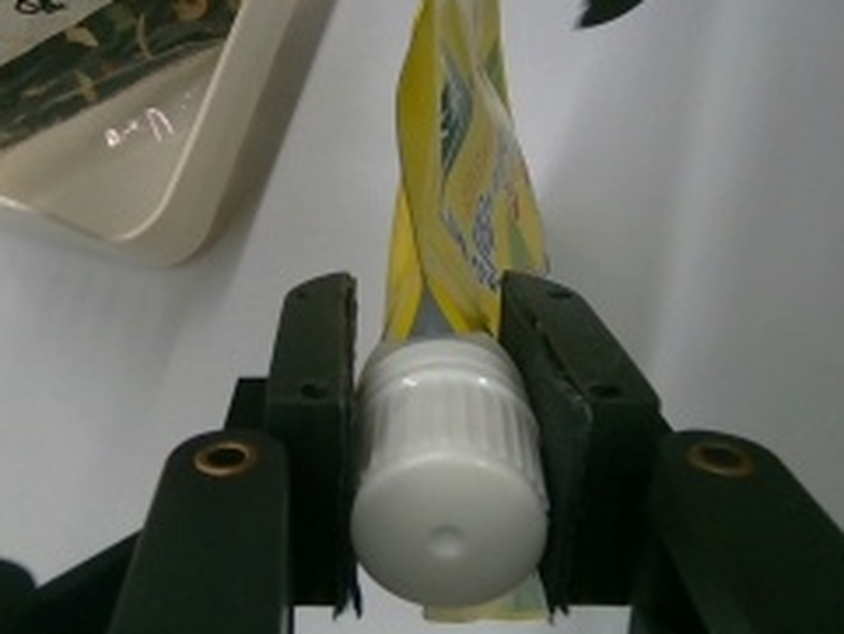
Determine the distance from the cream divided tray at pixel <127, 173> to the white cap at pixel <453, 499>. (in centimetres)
Approximately 29.1 centimetres.
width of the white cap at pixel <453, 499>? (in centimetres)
Approximately 1.9 centimetres.
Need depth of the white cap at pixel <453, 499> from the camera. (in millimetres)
Approximately 80 millimetres.
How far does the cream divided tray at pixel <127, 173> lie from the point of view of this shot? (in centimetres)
Approximately 33.9 centimetres.
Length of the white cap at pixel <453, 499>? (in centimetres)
Approximately 3.1 centimetres.
